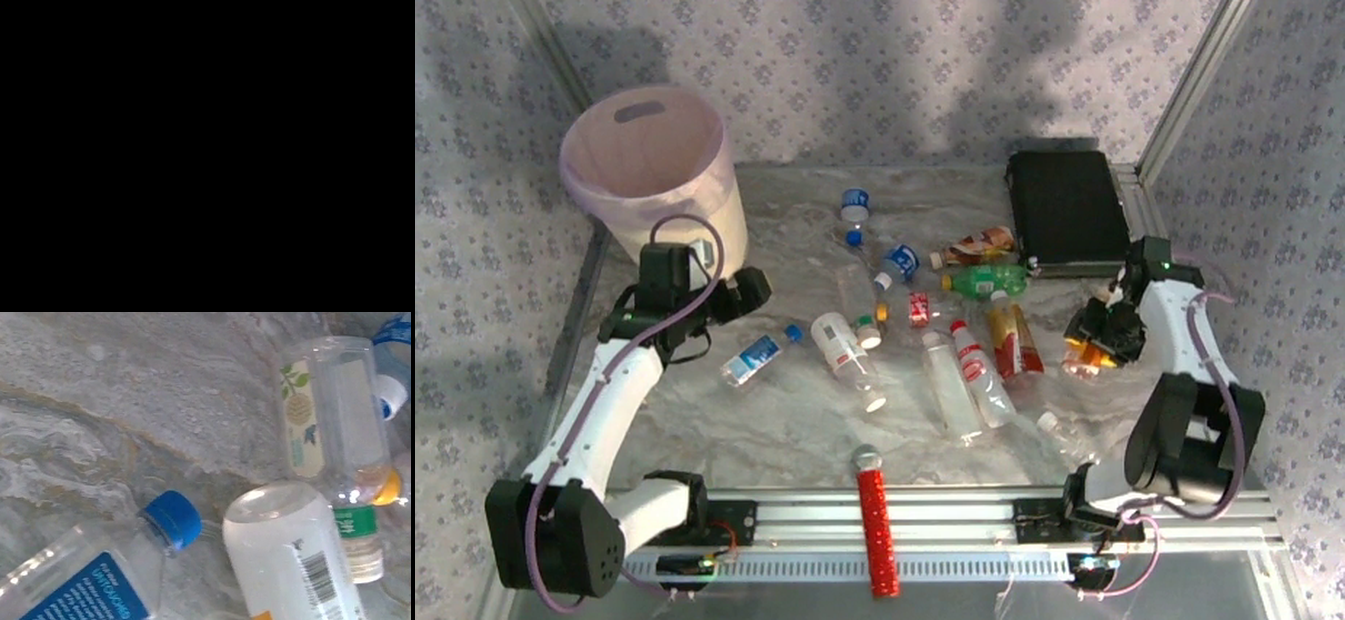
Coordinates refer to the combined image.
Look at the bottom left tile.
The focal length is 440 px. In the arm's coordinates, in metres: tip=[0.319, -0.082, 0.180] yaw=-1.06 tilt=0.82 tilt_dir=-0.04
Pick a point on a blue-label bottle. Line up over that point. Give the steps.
Blue-label bottle: at (66, 605)
Going straight down, the gripper lands at: (44, 529)
Offset right in the image ≈ 0.000 m
Offset up in the image ≈ -0.028 m
Image right, in the arm's axes = (cos(yaw), sin(yaw)) = (cos(-1.06), sin(-1.06)) = (0.489, -0.872)
Image up, in the arm's axes = (-sin(yaw), cos(yaw)) = (0.872, 0.489)
Move = offset right × image right + offset up × image up = 0.000 × (0.489, -0.872) + (-0.028) × (0.872, 0.489) = (-0.024, -0.014) m
Goal = tip + move = (0.319, -0.082) + (-0.024, -0.014) = (0.295, -0.096) m
Distance to move = √((-0.024)² + (-0.014)²) = 0.028 m
Lined up before the move (within 0.02 m)? 0.028 ≥ 0.02, so no
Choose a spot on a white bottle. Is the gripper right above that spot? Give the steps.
White bottle: at (305, 584)
Going straight down, the gripper lands at: (44, 529)
Offset right in the image ≈ 0.125 m
Offset up in the image ≈ -0.027 m
Image right, in the arm's axes = (cos(yaw), sin(yaw)) = (cos(-1.06), sin(-1.06)) = (0.489, -0.872)
Image up, in the arm's axes = (-sin(yaw), cos(yaw)) = (0.872, 0.489)
Move = offset right × image right + offset up × image up = 0.125 × (0.489, -0.872) + (-0.027) × (0.872, 0.489) = (0.038, -0.122) m
Goal = tip + move = (0.319, -0.082) + (0.038, -0.122) = (0.357, -0.204) m
Distance to move = √(0.038² + (-0.122)²) = 0.128 m
Lined up (within 0.02 m)? 0.128 ≥ 0.02, so no
